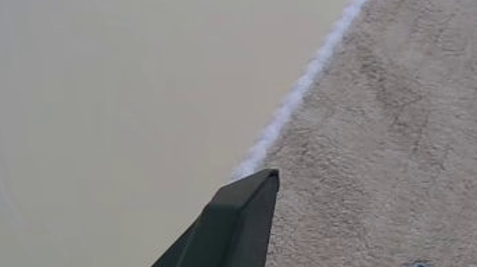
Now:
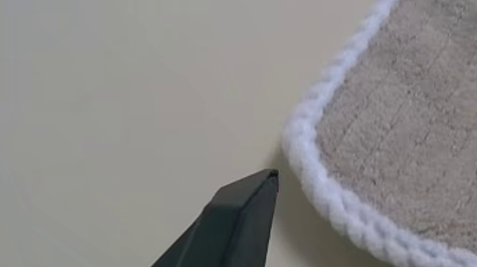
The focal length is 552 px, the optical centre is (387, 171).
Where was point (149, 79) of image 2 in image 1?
[0, 247]
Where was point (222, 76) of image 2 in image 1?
[76, 244]
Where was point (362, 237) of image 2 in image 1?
out of view
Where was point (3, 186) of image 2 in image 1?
out of view
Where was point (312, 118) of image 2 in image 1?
out of view
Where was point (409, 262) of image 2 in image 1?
out of view
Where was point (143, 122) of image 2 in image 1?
out of view
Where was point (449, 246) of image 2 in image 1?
out of view
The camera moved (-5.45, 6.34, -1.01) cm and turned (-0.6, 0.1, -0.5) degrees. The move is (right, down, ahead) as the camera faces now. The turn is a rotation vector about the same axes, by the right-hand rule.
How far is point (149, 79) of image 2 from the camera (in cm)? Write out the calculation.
In image 1: (0, 247)
Lens distortion: small
Corrected for the turn = (0, 247) rotated by (0.6, -0.1, 0.5) degrees = (-2, 238)
Disparity in y = 238 - 79 = 159 px
Pixels from centre = 238 - 171 = 67 px
Depth = (focal length · move down - pixels from centre · move ahead) / disparity = (552 · 6.34 - 67 · (-1.01)) / 159 = (3499.68 - (-67.67)) / 159 = 3567.35 / 159 = 22.4 cm
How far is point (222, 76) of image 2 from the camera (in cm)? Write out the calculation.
In image 1: (76, 244)
Lens distortion: small
Corrected for the turn = (76, 244) rotated by (0.6, -0.1, 0.5) degrees = (75, 235)
Disparity in y = 235 - 76 = 159 px
Pixels from centre = 235 - 171 = 64 px
Depth = (focal length · move down - pixels from centre · move ahead) / disparity = (552 · 6.34 - 64 · (-1.01)) / 159 = (3499.68 - (-64.64)) / 159 = 3564.32 / 159 = 22.4 cm
